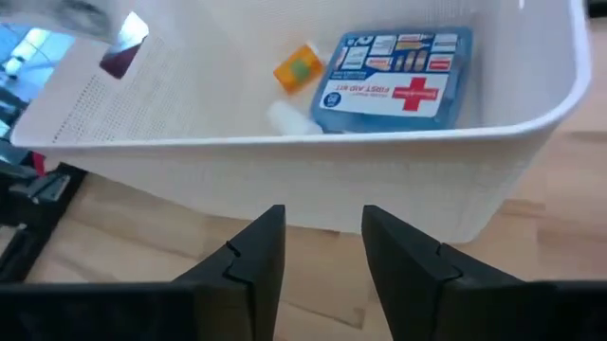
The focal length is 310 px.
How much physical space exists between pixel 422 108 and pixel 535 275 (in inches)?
6.70

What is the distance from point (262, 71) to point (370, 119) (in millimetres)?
239

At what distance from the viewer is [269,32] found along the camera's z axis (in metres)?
0.453

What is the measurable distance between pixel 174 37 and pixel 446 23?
33.0 centimetres

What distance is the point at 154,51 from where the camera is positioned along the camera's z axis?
14.79 inches

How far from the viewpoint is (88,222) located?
1.733 feet

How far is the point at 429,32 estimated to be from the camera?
0.337 m

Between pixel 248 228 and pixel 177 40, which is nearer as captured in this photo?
pixel 248 228

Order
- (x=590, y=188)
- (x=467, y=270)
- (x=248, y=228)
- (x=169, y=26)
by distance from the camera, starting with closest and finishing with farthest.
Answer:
(x=467, y=270)
(x=248, y=228)
(x=590, y=188)
(x=169, y=26)

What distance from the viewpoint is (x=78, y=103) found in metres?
0.312

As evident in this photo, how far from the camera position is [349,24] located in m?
0.392

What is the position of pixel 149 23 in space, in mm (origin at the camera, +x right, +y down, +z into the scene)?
(-184, -178, 367)

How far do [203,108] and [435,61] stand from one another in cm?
30.7

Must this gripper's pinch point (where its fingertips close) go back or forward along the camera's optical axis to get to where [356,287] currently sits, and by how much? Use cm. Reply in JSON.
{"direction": "forward", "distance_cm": 19.0}

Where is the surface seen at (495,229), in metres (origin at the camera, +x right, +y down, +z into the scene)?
(0.171, 0.052, 0.272)

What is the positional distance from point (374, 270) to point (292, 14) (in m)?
0.403

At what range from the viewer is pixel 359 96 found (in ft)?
1.105

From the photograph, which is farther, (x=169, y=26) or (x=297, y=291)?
(x=169, y=26)

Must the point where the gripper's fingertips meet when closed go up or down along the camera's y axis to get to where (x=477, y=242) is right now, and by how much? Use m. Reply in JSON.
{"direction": "down", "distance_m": 0.044}

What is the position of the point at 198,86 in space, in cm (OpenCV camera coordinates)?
(-14.6, -11.9, 43.2)

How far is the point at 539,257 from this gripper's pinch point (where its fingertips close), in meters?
0.237

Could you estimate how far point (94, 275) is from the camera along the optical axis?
0.462 m

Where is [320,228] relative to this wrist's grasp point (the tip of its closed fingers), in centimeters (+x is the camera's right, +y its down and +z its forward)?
(0.9, 4.4, 23.1)

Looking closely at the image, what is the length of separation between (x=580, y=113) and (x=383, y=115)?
0.180m

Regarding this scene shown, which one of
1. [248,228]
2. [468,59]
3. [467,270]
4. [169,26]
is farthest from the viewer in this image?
[169,26]

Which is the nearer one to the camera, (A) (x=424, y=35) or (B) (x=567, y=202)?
(B) (x=567, y=202)

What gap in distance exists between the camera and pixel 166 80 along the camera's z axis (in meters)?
0.393
